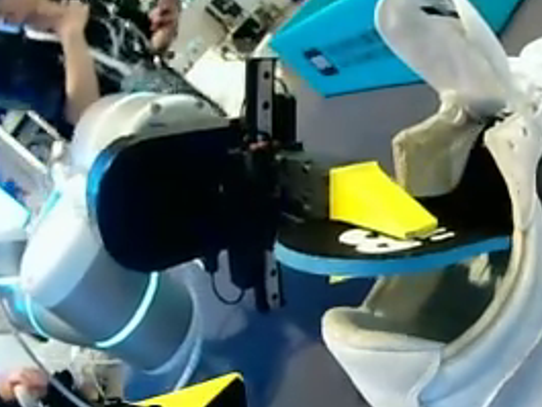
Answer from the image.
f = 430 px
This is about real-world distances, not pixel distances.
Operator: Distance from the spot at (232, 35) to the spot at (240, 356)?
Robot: That's roughly 7.144 m.
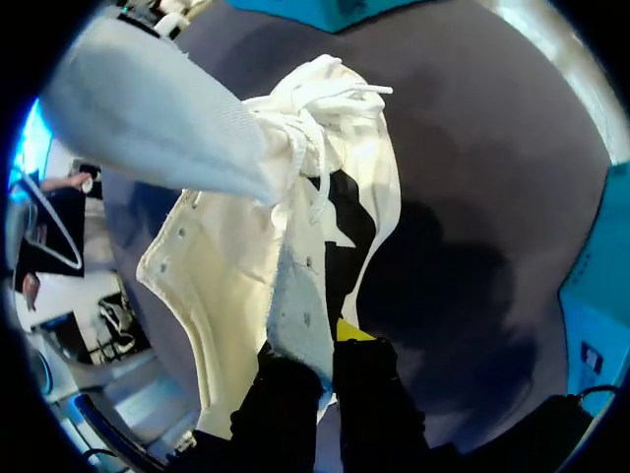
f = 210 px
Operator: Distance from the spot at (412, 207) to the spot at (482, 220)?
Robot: That's roughly 0.068 m.
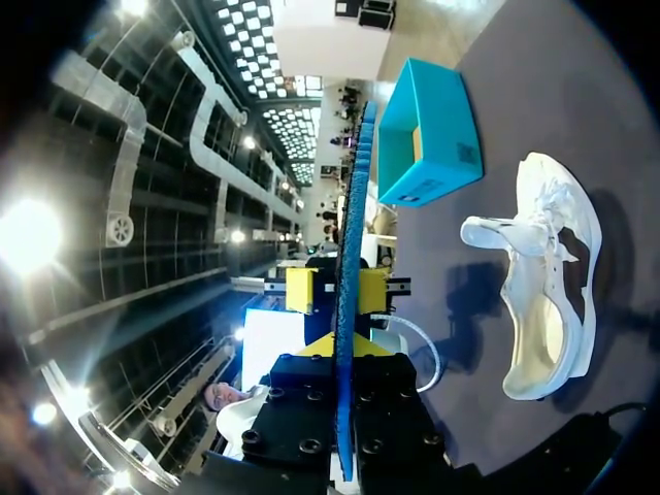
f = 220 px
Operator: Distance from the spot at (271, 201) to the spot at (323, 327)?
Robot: That's roughly 8.295 m.
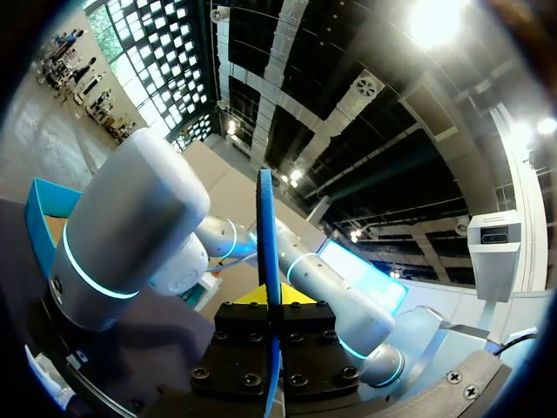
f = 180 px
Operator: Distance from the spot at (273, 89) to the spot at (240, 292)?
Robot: That's roughly 6.544 m.
